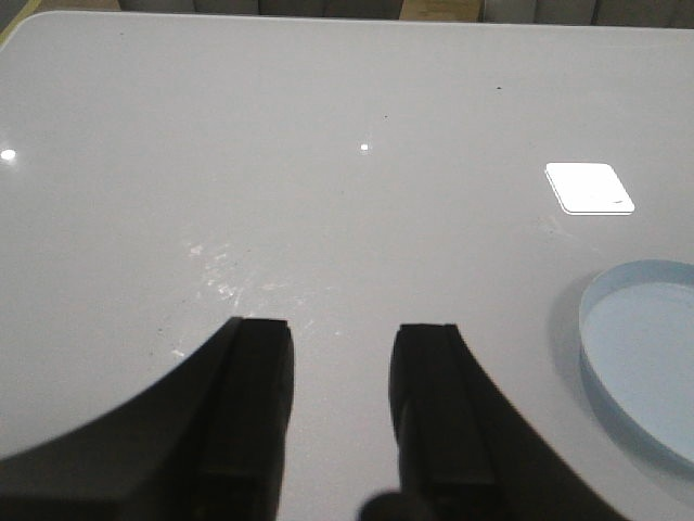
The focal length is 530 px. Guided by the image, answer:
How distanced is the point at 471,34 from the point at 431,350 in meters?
0.77

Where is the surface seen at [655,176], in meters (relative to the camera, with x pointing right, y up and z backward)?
(0.326, 0.063, -0.568)

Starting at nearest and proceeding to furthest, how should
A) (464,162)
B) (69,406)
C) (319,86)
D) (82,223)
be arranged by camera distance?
(69,406)
(82,223)
(464,162)
(319,86)

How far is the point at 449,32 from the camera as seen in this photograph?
2.577 ft

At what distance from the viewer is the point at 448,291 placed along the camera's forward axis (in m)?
0.44

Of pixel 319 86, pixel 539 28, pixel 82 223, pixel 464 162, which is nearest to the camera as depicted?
pixel 82 223

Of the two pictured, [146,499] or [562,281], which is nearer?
[146,499]

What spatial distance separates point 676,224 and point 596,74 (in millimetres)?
289

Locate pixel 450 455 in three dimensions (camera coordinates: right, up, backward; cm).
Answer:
(1.5, -3.2, -7.7)

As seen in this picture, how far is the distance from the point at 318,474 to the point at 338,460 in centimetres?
1.6

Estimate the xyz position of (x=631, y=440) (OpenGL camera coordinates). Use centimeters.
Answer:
(19.1, -13.7, -36.2)

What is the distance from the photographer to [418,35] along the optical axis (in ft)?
2.54

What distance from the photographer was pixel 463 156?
0.58 meters

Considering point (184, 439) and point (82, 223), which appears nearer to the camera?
point (184, 439)

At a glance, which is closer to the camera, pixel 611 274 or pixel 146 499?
pixel 146 499

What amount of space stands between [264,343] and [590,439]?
0.33m

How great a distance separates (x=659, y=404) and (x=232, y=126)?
1.560 feet

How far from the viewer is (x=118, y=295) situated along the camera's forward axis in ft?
1.39

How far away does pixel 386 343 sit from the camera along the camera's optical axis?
40.4cm

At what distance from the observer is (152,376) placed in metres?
0.38

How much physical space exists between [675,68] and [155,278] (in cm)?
73.1

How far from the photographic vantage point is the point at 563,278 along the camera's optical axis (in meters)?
0.46

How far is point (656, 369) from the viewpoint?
398mm
